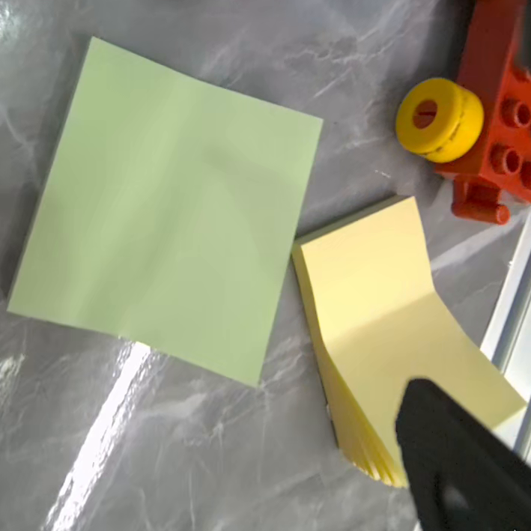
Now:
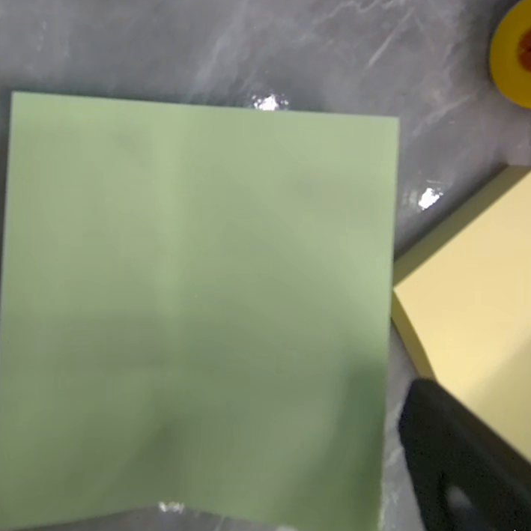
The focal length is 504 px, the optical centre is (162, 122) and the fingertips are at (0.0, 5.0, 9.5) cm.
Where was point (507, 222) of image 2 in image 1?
[384, 227]
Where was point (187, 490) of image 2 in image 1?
[138, 328]
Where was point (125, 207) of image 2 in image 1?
[142, 130]
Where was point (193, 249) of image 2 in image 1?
[176, 170]
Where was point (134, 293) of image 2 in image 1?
[133, 188]
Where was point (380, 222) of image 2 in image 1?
[295, 182]
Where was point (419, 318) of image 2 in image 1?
[313, 271]
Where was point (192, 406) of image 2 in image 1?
[148, 271]
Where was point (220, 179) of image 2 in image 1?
[203, 130]
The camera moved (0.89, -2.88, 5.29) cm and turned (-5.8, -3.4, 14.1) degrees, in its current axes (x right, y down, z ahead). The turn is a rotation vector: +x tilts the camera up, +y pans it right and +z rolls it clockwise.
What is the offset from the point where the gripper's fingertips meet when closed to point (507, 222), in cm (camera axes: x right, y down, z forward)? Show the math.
Same point in image 1: (384, 227)
Lens distortion: small
Corrected for the turn = (384, 227) rotated by (5.8, 3.4, -14.1) degrees = (431, 116)
Disparity in y = 116 - 222 = -106 px
Pixels from centre = 116 - 122 = -6 px
Depth = (focal length * move down - pixels from centre * move ahead) / disparity = (504 * (-2.88) - (-6) * 5.29) / (-106) = (-1451.52 - (-31.74)) / (-106) = -1419.78 / (-106) = 13.4 cm
Right of the camera: about 9.2 cm
Down from the camera: about 2.5 cm
Offset = (right, down, depth) - fingertips = (9.2, 2.5, 13.4) - (0.0, 5.0, 9.5) = (9.2, -2.5, 3.9) cm
Between the fingers? no
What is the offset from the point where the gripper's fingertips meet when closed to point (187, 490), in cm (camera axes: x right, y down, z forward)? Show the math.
Same point in image 1: (138, 328)
Lens distortion: small
Corrected for the turn = (138, 328) rotated by (5.8, 3.4, -14.1) degrees = (211, 267)
Disparity in y = 267 - 490 = -223 px
Pixels from centre = 267 - 122 = 145 px
Depth = (focal length * move down - pixels from centre * move ahead) / disparity = (504 * (-2.88) - 145 * 5.29) / (-223) = (-1451.52 - 767.05) / (-223) = -2218.57 / (-223) = 9.9 cm
Right of the camera: about 0.5 cm
Down from the camera: about 6.8 cm
Offset = (right, down, depth) - fingertips = (0.5, 6.8, 9.9) - (0.0, 5.0, 9.5) = (0.5, 1.8, 0.4) cm
Between the fingers? maybe
